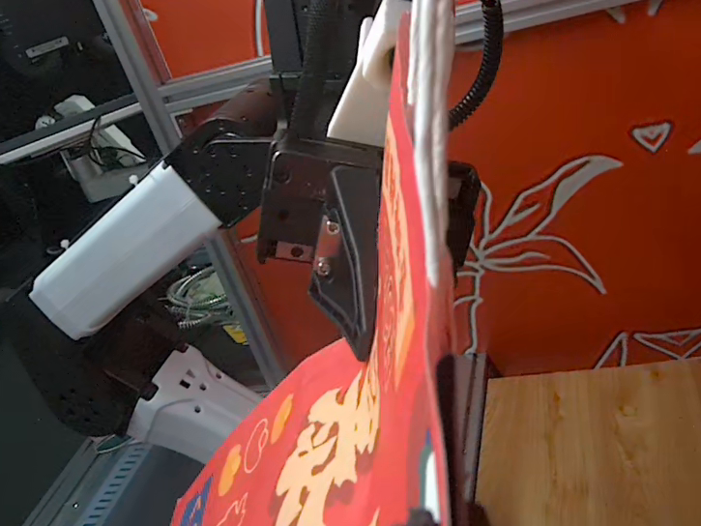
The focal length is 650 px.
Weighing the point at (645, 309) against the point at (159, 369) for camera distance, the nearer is the point at (159, 369).
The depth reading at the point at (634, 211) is 0.72 metres.
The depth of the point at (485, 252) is 0.81 metres.
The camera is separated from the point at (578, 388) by 0.78 metres.
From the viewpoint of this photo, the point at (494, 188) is 0.75 metres away.
